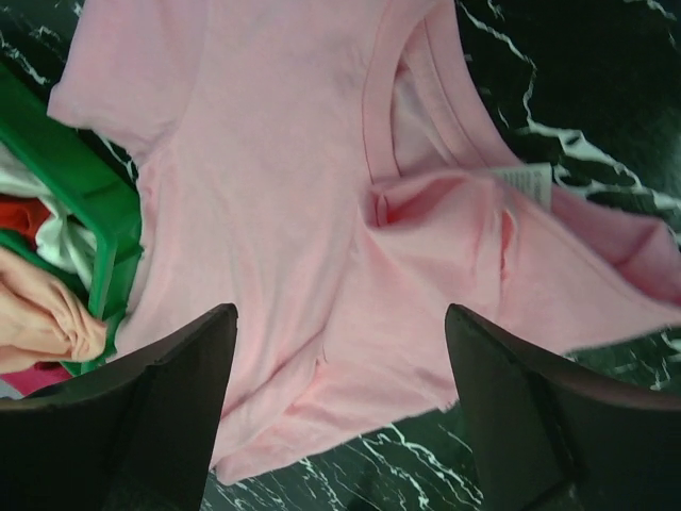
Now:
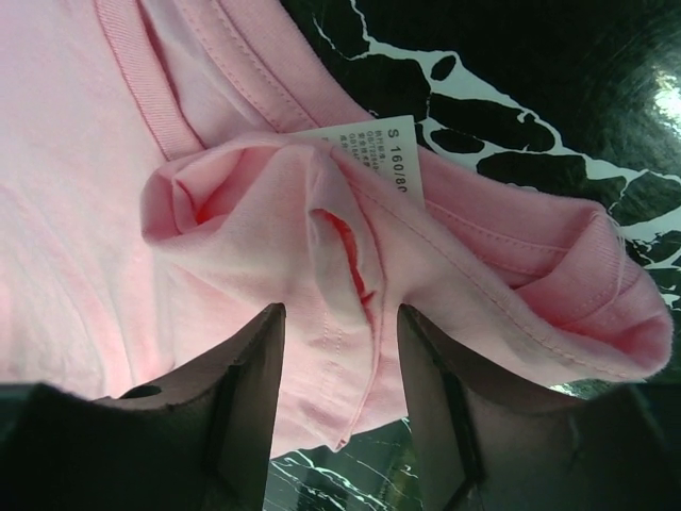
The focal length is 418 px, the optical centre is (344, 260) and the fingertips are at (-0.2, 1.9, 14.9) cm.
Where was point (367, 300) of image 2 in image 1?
[504, 279]
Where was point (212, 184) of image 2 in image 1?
[407, 198]
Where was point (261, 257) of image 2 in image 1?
[441, 244]
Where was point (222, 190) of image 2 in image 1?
[413, 201]
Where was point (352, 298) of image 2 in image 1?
[495, 277]
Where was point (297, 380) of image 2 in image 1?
[419, 350]
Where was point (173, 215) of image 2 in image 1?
[377, 216]
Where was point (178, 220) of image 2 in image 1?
[380, 219]
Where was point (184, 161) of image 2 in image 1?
[389, 183]
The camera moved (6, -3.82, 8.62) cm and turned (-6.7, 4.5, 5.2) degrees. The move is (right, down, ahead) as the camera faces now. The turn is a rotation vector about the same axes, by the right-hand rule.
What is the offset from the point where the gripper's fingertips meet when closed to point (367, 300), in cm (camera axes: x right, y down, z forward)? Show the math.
In image 1: (504, 279)
Lens distortion: small
With the camera's turn undone = (504, 279) rotated by (6.7, -4.5, -5.2) degrees = (467, 217)
Parallax in x = 467 − 367 = 100 px
Pixels from centre = 467 − 344 = 123 px
Depth = (focal length × move right − pixels from centre × move ahead) ÷ parallax = (418 × 6 − 123 × 8.62) ÷ 100 = (2508 − 1060.26) ÷ 100 = 1447.74 ÷ 100 = 14.5 cm
Right of the camera = (x − centre x) × depth ÷ focal length = (367 − 344) × 14.5 ÷ 418 = 0.8 cm
Down from the camera = (y − centre y) × depth ÷ focal length = (300 − 260) × 14.5 ÷ 418 = 1.4 cm
Offset = (right, down, depth) − fingertips = (0.8, 1.4, 14.5) − (-0.2, 1.9, 14.9) = (1.0, -0.5, -0.4) cm
If I closed now, would that point be between the fingertips? yes
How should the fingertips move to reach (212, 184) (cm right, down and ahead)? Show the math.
In image 1: (407, 198)
Lens distortion: small
With the camera's turn undone = (407, 198) rotated by (6.7, -4.5, -5.2) degrees = (367, 144)
Parallax in x = 367 − 212 = 155 px
Pixels from centre = 367 − 344 = 23 px
Depth = (focal length × move right − pixels from centre × move ahead) ÷ parallax = (418 × 6 − 23 × 8.62) ÷ 155 = (2508 − 198.26) ÷ 155 = 2309.74 ÷ 155 = 14.9 cm
Right of the camera = (x − centre x) × depth ÷ focal length = (212 − 344) × 14.9 ÷ 418 = -4.7 cm
Down from the camera = (y − centre y) × depth ÷ focal length = (184 − 260) × 14.9 ÷ 418 = -2.7 cm
Offset = (right, down, depth) − fingertips = (-4.7, -2.7, 14.9) − (-0.2, 1.9, 14.9) = (-4.5, -4.6, 0.0) cm
If I closed now, would that point be between the fingertips? no
